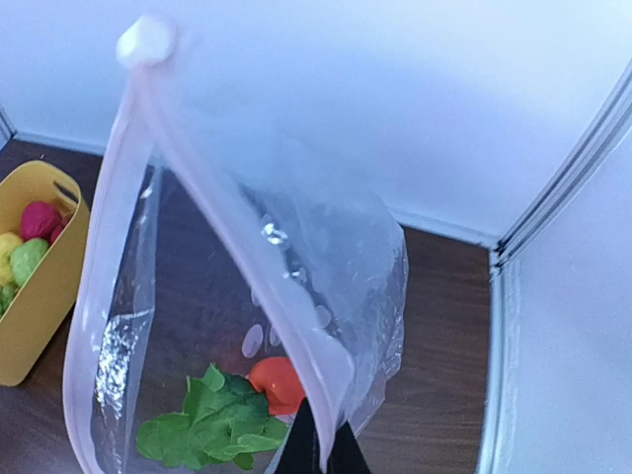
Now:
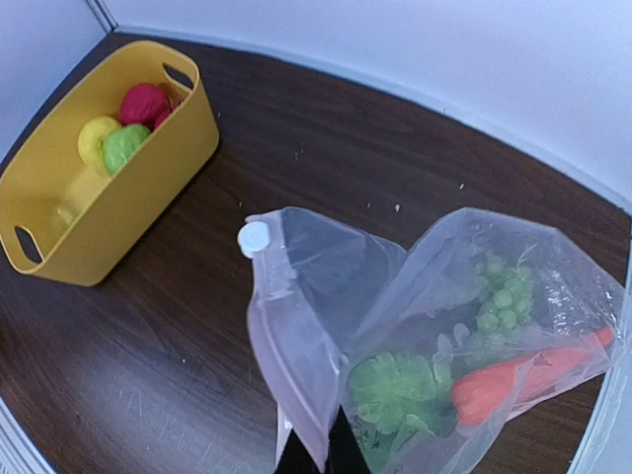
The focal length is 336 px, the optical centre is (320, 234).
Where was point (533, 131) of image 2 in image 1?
[377, 195]
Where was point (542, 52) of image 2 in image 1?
[366, 127]
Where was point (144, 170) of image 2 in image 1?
[44, 283]
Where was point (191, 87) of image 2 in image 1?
[77, 202]
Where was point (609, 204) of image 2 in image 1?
[464, 242]
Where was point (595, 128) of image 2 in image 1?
[432, 180]
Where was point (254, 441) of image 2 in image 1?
out of view
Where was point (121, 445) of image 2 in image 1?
out of view
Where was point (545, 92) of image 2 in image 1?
[378, 159]
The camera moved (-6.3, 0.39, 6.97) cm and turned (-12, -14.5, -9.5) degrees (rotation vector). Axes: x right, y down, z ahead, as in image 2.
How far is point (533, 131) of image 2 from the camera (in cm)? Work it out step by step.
Match in image 1: (377, 195)
Lens distortion: too large to triangulate
Depth ≈ 37.8 cm
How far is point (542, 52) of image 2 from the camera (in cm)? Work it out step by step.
Match in image 1: (366, 127)
Lens distortion: too large to triangulate
Depth ≈ 27.9 cm
